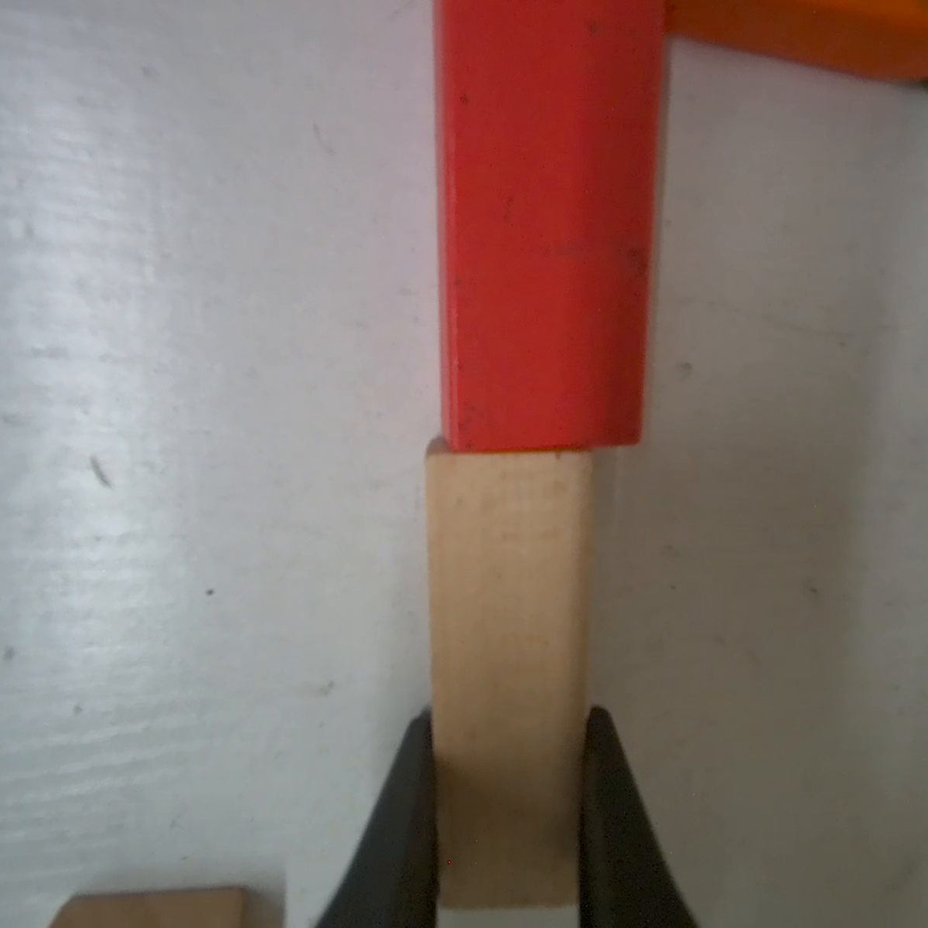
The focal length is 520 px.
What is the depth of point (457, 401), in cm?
6.9
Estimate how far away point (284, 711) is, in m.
0.093
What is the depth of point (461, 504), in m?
0.074
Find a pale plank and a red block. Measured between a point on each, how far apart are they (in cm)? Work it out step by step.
Pale plank: pixel (505, 579), depth ≈ 7.6 cm
Red block: pixel (545, 225), depth ≈ 6.7 cm
Offset across the image ≈ 4.5 cm
Depth offset = 7.6 − 6.7 = 0.9 cm
Distance = √(offset across the image² + depth offset²) = √(4.5² + 0.9²) = 4.6 cm
